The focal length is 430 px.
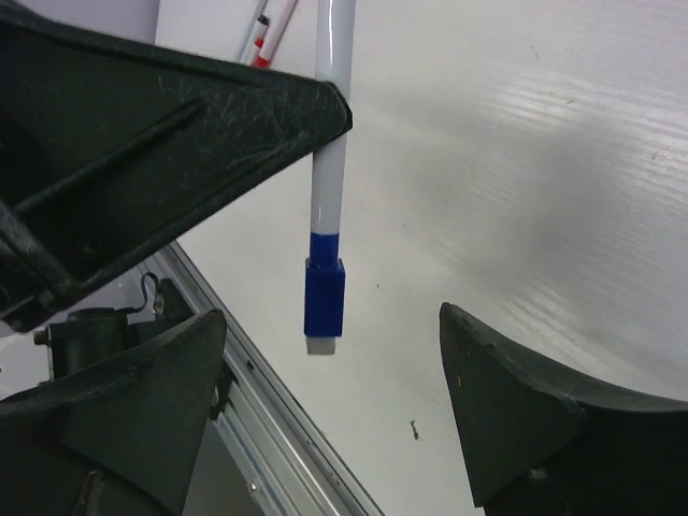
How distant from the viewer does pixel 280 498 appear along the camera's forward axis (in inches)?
14.49

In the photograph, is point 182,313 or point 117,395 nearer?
point 117,395

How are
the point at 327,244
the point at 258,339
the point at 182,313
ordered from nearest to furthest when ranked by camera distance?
1. the point at 327,244
2. the point at 258,339
3. the point at 182,313

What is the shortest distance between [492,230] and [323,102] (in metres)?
0.13

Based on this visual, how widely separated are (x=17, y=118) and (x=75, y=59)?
0.02m

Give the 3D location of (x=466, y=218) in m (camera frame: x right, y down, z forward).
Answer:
(0.063, -0.022, 0.222)

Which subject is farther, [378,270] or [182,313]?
[182,313]

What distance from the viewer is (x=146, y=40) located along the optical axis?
1.885 ft

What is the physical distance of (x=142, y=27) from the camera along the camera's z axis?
56.4cm

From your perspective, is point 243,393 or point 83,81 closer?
point 83,81

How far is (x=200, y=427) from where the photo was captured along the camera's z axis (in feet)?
0.40

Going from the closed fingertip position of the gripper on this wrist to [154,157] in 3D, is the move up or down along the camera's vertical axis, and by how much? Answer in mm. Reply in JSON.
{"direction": "up", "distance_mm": 45}

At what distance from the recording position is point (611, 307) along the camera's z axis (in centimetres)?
17.2

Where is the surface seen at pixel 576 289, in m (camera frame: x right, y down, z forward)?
(0.100, 0.012, 0.182)

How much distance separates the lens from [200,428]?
121 millimetres

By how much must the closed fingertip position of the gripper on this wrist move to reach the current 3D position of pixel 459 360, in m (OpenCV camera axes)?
(0.037, 0.009, -0.030)

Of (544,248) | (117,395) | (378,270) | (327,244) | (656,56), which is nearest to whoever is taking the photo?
(117,395)

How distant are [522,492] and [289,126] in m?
0.10

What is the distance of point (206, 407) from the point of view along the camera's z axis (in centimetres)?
12.8

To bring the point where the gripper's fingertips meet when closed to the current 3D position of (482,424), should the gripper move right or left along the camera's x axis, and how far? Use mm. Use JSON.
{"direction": "right", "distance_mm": 38}

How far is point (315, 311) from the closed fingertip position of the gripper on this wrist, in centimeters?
1.6

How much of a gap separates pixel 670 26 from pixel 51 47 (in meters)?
0.20

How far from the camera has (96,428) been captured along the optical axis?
2.82 inches

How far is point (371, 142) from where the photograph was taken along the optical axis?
273 millimetres

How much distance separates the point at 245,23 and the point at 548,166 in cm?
32.7

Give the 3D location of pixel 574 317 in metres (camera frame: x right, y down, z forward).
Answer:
(0.099, 0.025, 0.183)

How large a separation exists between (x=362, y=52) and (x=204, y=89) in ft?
0.66
